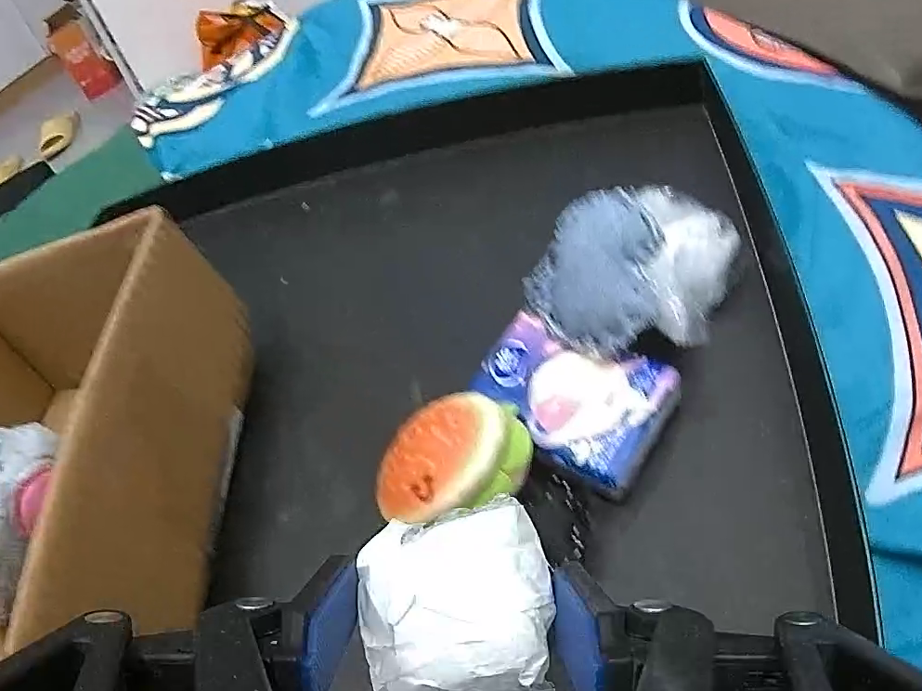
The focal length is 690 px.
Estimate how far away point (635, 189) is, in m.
0.33
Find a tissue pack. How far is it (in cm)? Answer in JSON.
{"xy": [590, 406], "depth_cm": 24.7}
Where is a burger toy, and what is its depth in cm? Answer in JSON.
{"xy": [451, 459], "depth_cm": 23.0}
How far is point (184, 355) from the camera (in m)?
0.26
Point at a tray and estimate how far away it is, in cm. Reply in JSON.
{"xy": [436, 257], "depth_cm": 34.2}
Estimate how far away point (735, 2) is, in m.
0.47
